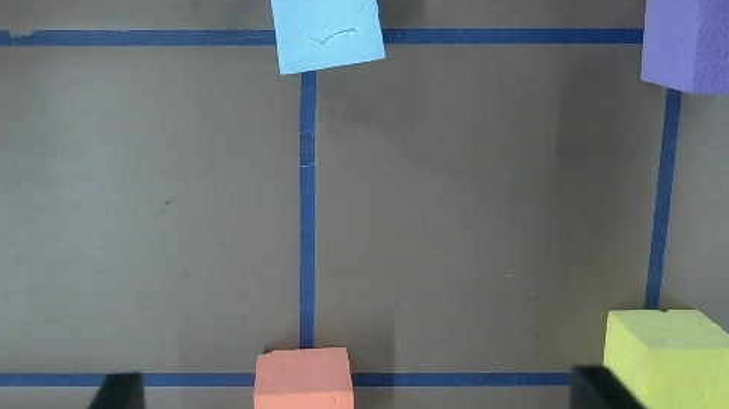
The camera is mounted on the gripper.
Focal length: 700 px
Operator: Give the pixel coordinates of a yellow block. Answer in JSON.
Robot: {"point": [672, 372]}
